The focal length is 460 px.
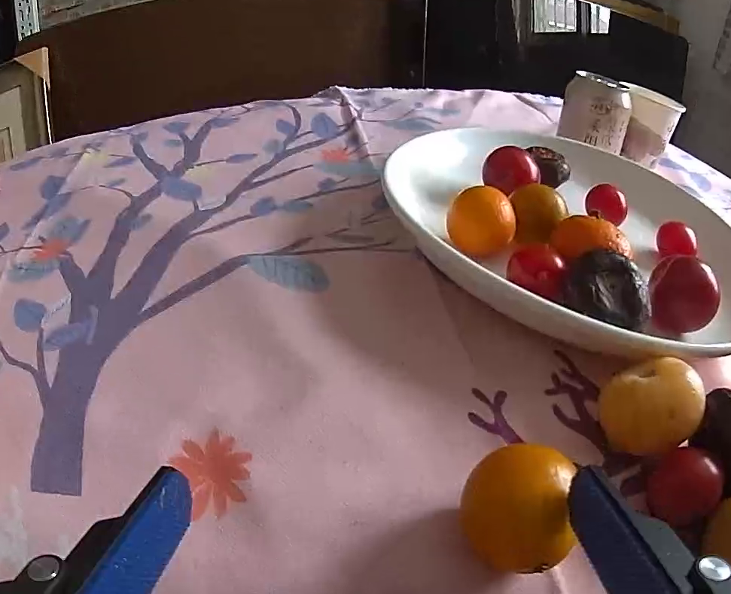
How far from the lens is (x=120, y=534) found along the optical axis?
0.07m

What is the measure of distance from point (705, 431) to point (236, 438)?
171 mm

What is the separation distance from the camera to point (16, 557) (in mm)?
106

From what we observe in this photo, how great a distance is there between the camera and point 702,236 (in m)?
0.27

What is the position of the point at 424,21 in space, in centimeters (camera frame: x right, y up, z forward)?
(13.0, 63.7, 92.5)

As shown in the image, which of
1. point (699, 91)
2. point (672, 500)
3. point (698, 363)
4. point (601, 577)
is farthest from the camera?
point (699, 91)

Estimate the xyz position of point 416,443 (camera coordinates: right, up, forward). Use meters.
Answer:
(0.018, -0.051, 0.157)

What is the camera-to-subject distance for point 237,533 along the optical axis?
0.13 meters

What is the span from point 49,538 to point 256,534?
76 millimetres

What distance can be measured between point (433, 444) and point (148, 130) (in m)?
0.41

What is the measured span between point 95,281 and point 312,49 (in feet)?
3.01

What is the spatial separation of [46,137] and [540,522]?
107.1 centimetres

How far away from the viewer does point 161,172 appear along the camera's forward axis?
1.104 feet

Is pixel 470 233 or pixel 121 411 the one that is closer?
pixel 121 411

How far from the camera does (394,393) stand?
0.570 ft

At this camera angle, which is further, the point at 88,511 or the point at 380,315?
the point at 380,315

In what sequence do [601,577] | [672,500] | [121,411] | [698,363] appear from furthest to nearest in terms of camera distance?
1. [698,363]
2. [121,411]
3. [672,500]
4. [601,577]

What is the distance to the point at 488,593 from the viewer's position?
4.51 inches

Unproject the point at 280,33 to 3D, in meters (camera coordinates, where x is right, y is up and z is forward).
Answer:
(-0.192, 0.597, 0.912)

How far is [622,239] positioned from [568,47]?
113.4cm

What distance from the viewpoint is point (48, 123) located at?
2.539 feet

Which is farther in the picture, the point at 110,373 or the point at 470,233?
the point at 470,233

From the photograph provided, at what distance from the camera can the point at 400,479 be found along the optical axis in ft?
0.48
